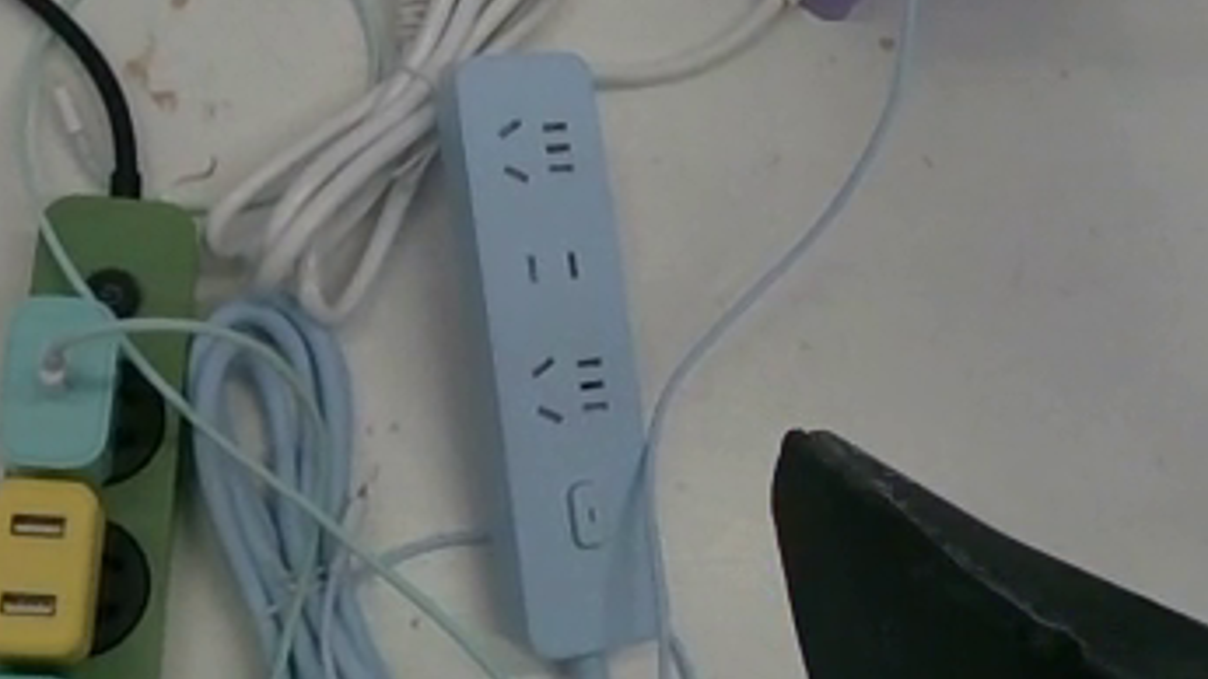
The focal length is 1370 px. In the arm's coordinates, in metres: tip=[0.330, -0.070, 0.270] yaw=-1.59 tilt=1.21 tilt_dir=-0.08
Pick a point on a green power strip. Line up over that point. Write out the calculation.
Green power strip: pixel (131, 250)
Going straight down, the gripper lands at: (269, 628)
Error right in the image ≈ -0.044 m
Error up in the image ≈ 0.104 m
Image right, in the arm's axes = (cos(yaw), sin(yaw)) = (cos(-1.59), sin(-1.59)) = (-0.019, -1.000)
Image up, in the arm's axes = (-sin(yaw), cos(yaw)) = (1.000, -0.019)
Move = error right × image right + error up × image up = -0.044 × (-0.019, -1.000) + 0.104 × (1.000, -0.019) = (0.105, 0.042) m
Goal = tip + move = (0.330, -0.070) + (0.105, 0.042) = (0.435, -0.028) m
Length of the move = √(0.105² + 0.042²) = 0.113 m
Lined up before moving (within 0.02 m)? 0.113 ≥ 0.02, so no
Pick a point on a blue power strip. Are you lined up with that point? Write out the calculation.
Blue power strip: pixel (519, 113)
Going straight down, the gripper lands at: (269, 628)
Error right in the image ≈ 0.065 m
Error up in the image ≈ 0.145 m
Image right, in the arm's axes = (cos(yaw), sin(yaw)) = (cos(-1.59), sin(-1.59)) = (-0.019, -1.000)
Image up, in the arm's axes = (-sin(yaw), cos(yaw)) = (1.000, -0.019)
Move = error right × image right + error up × image up = 0.065 × (-0.019, -1.000) + 0.145 × (1.000, -0.019) = (0.144, -0.068) m
Goal = tip + move = (0.330, -0.070) + (0.144, -0.068) = (0.474, -0.138) m
Length of the move = √(0.144² + (-0.068)²) = 0.159 m
Lined up (within 0.02 m)? 0.159 ≥ 0.02, so no
